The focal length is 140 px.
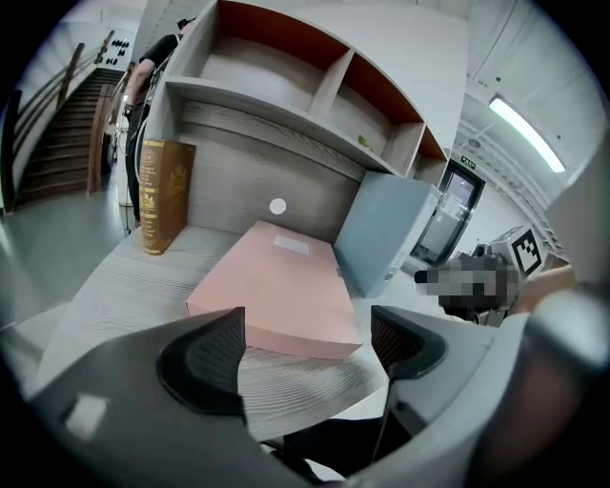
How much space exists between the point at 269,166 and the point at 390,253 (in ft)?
1.265

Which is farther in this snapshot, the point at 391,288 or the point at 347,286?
the point at 391,288

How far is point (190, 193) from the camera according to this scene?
318 millimetres

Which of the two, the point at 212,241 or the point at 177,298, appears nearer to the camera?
the point at 177,298

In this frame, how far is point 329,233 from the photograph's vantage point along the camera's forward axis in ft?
1.803

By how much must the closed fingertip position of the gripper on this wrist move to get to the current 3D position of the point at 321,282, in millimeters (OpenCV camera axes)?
(20, 25, 152)

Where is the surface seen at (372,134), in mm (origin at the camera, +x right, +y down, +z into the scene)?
(224, -362, 400)

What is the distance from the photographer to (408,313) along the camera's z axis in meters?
0.062

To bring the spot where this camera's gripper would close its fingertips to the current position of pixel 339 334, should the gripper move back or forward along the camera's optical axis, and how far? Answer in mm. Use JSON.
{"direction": "forward", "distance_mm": 65}

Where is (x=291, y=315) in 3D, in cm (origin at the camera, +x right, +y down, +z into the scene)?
(-2.0, 9.9, 17.8)

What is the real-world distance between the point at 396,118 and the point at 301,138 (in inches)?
13.94

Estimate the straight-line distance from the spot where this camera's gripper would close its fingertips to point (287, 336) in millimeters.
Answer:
83

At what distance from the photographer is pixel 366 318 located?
0.296m

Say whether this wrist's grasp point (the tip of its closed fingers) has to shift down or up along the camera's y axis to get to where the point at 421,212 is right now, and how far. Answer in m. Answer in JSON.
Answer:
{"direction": "up", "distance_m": 0.115}

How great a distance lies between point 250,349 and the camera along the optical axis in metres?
0.167

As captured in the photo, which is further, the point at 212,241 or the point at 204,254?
the point at 212,241

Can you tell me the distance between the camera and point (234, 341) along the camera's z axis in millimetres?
67

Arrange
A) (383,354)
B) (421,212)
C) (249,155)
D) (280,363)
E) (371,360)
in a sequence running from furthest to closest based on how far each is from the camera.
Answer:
1. (249,155)
2. (421,212)
3. (371,360)
4. (280,363)
5. (383,354)

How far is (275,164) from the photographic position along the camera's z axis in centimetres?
36.7

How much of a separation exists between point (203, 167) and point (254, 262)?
0.294 meters

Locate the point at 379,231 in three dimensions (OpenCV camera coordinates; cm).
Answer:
(19.3, -2.5, 35.4)

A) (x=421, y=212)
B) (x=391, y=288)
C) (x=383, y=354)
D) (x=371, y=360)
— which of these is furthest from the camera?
(x=391, y=288)

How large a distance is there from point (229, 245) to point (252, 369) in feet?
0.960

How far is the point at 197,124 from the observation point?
0.240m

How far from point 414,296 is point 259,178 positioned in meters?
0.666

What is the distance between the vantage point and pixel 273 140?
0.320 meters

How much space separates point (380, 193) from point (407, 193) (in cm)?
8.3
